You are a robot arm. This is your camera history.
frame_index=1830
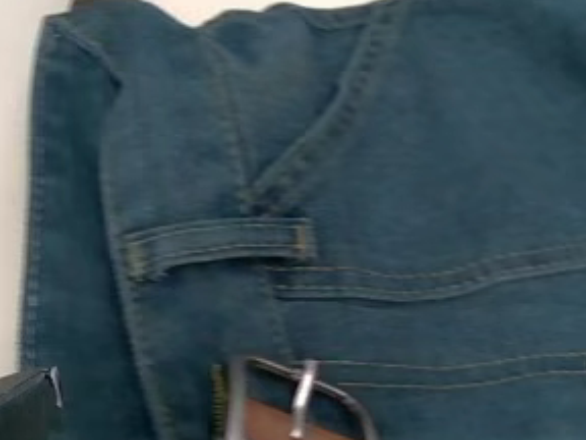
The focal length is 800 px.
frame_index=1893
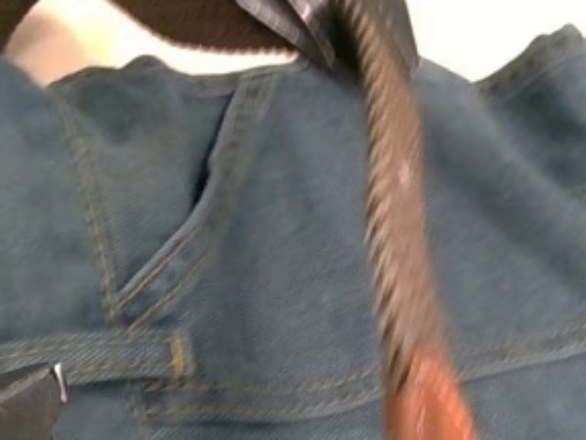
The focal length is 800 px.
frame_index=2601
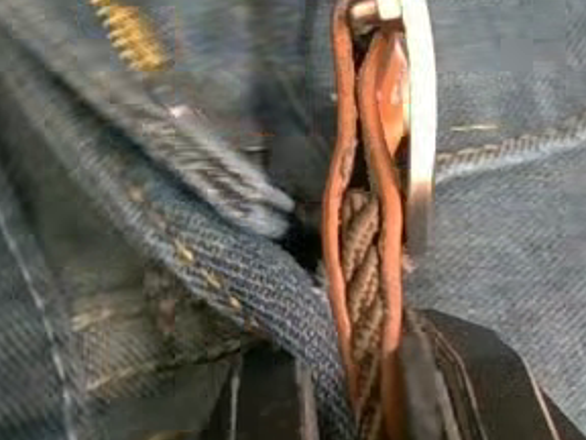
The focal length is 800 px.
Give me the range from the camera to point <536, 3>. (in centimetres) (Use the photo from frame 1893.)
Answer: Around 47.2 centimeters
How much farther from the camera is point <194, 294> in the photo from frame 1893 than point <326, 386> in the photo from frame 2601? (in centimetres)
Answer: 16.0 centimeters
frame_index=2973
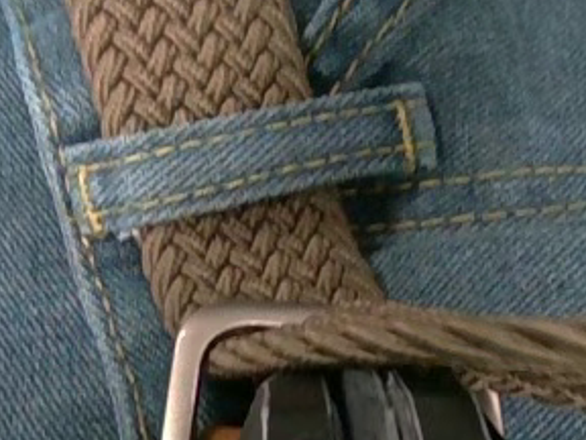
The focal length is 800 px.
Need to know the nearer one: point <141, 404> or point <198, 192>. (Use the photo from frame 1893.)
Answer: Point <141, 404>
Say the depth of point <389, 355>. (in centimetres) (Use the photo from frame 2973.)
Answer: Around 8.1 centimeters
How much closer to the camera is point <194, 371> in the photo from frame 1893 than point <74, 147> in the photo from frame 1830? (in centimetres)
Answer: 4.4 centimeters
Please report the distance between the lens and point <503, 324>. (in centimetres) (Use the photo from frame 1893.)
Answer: Around 28.5 centimeters
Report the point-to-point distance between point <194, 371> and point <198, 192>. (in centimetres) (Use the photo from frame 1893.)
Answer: Around 6.7 centimeters
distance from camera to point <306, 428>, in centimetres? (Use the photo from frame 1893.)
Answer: Around 22.8 centimeters
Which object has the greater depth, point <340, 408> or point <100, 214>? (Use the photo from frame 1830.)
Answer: Point <100, 214>
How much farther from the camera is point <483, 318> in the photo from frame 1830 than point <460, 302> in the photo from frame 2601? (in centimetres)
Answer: 12.8 centimeters
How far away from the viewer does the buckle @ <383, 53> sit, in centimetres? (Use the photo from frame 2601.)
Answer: Around 9.6 centimeters
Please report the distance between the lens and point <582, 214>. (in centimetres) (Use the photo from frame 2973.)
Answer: Around 12.3 centimeters
